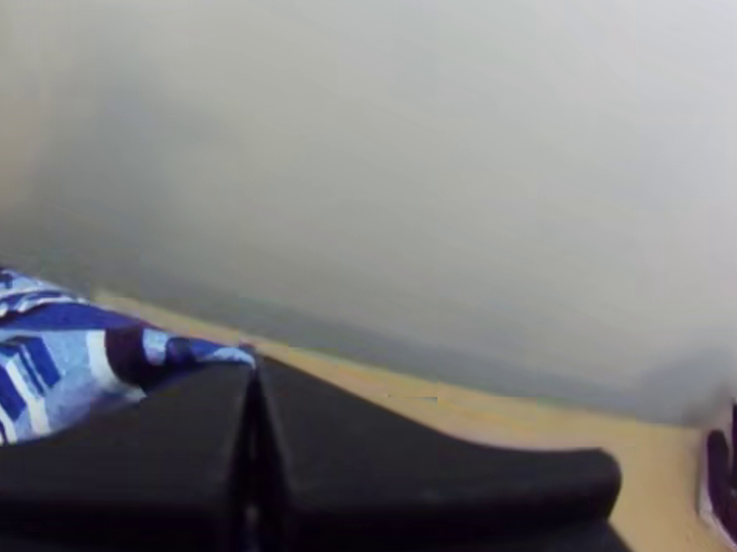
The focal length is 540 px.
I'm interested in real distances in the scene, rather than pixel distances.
[INFO] point-to-point distance pixel column 146, row 5–pixel column 342, row 160: 26.1 cm
[INFO] depth at pixel column 141, row 250: 64.5 cm
[INFO] pixel column 141, row 290 depth (from camera): 69.3 cm
[INFO] 3D dist pixel column 141, row 290 to pixel column 433, row 174: 42.2 cm
